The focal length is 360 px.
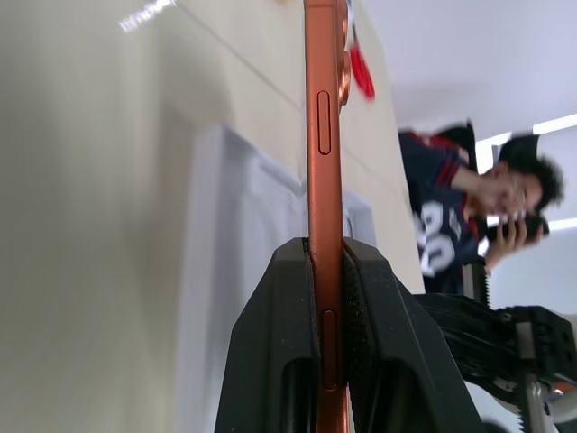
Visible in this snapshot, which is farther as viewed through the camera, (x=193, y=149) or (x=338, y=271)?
(x=193, y=149)

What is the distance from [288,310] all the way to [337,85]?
5.7 cm

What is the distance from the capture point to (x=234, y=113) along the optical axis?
0.250 meters

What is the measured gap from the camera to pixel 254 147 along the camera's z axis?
26.1 centimetres

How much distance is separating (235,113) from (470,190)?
94.4 cm

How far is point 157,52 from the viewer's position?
19.6cm

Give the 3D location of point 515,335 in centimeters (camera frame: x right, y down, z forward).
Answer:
(11.5, 6.0, 17.9)

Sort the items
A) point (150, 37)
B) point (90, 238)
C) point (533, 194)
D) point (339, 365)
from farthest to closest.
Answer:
point (533, 194) → point (150, 37) → point (90, 238) → point (339, 365)

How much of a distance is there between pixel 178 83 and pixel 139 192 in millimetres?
78

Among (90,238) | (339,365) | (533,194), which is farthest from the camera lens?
(533,194)

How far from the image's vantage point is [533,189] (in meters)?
0.988

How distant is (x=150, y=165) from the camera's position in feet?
0.573

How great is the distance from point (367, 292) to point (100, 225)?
0.399ft

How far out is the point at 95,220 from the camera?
0.144m

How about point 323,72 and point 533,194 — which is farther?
point 533,194

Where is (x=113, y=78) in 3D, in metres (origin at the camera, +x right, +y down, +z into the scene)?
(-0.084, -0.066, 0.168)

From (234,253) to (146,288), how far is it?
65mm

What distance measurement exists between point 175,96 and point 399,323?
0.185 metres

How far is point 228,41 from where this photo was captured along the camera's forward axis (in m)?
0.263

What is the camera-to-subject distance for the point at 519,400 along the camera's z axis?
0.571ft

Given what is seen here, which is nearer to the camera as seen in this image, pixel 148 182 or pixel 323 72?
pixel 323 72

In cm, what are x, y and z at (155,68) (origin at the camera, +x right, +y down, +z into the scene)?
(-7.3, -8.2, 19.3)

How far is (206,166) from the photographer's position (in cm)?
20.9
